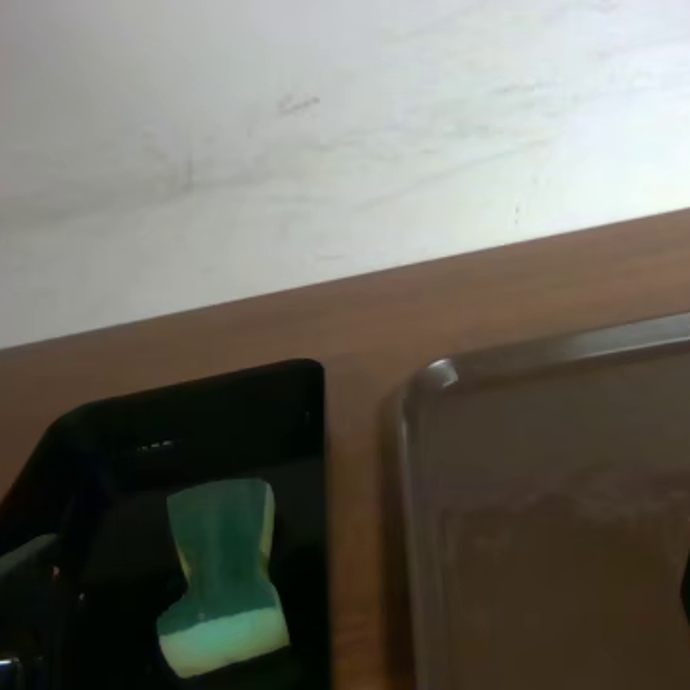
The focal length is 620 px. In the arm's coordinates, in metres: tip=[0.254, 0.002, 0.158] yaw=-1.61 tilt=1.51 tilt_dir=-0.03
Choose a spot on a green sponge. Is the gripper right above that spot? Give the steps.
Green sponge: at (221, 625)
Where the gripper would land: below the picture
Error right in the picture: about -0.095 m
Error up in the picture: about 0.102 m
Picture right, in the arm's axes = (cos(yaw), sin(yaw)) = (cos(-1.61), sin(-1.61)) = (-0.039, -0.999)
Picture up, in the arm's axes = (-sin(yaw), cos(yaw)) = (0.999, -0.039)
Move = error right * picture right + error up * picture up = -0.095 * (-0.039, -0.999) + 0.102 * (0.999, -0.039) = (0.106, 0.091) m
New position = tip + move = (0.254, 0.002) + (0.106, 0.091) = (0.360, 0.093) m
Distance to move = sqrt(0.106^2 + 0.091^2) = 0.140 m
Lined up (within 0.02 m)? 0.140 >= 0.02, so no
